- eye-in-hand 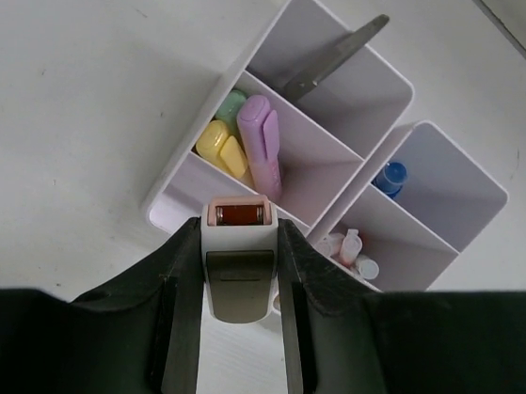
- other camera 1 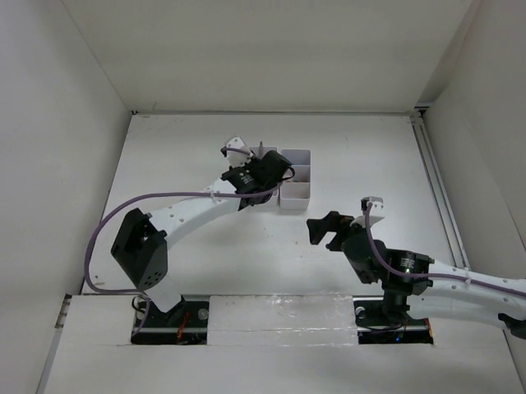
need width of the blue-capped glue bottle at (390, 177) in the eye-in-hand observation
I'd put it at 21mm.
